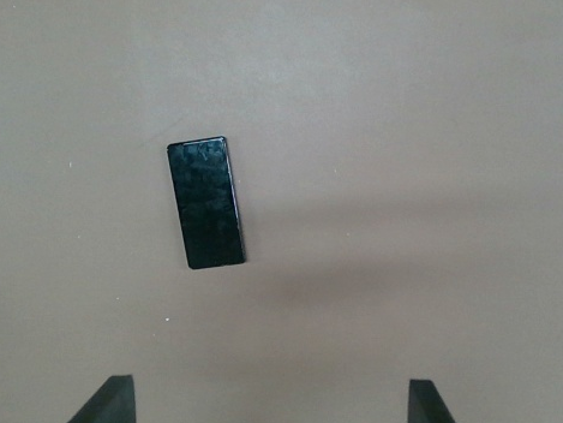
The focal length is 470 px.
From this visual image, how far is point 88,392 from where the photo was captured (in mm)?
632

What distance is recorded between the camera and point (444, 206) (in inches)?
22.25

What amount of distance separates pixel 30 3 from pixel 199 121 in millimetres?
233

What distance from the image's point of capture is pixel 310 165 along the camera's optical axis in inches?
22.30

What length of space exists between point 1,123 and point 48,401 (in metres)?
0.37

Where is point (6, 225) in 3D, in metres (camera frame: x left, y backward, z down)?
(0.344, -0.598, 0.018)

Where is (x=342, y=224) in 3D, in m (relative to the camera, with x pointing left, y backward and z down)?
(-0.076, -0.576, 0.016)

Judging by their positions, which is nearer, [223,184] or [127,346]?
[223,184]

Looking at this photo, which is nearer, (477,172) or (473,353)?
(477,172)

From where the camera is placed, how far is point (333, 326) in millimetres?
598

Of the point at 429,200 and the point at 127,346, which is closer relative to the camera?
the point at 429,200

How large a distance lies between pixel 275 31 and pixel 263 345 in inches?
15.33

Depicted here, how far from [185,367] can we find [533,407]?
0.47m

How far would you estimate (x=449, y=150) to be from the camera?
55.4 centimetres

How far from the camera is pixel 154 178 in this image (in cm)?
57.9

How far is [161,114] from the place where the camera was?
0.57 m

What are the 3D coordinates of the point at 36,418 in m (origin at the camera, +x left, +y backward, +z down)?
(0.334, -0.642, 0.283)

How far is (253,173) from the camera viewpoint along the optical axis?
57.2 centimetres

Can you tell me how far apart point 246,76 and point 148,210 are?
204 millimetres

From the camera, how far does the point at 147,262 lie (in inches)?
23.53

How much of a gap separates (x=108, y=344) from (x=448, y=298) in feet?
1.47
